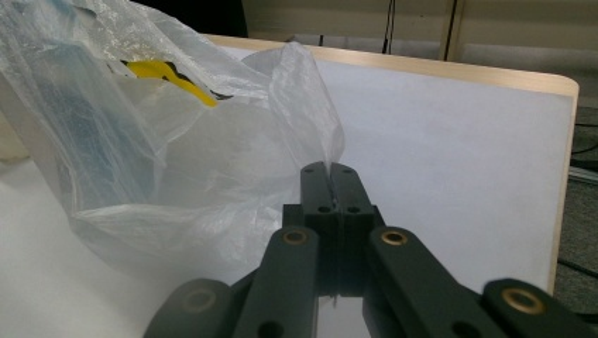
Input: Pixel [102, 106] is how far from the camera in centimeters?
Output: ~17.9cm
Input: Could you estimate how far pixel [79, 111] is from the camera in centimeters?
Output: ~17.8cm
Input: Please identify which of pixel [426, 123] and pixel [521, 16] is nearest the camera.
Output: Pixel [426, 123]
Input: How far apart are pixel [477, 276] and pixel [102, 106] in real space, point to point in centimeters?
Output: ~24.6cm
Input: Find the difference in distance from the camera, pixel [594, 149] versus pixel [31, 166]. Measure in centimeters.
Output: ~73.6cm
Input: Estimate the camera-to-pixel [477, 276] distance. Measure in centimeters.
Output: ~18.4cm
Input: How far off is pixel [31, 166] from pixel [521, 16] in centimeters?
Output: ~153.7cm
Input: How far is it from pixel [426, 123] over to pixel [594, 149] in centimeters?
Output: ~122.2cm
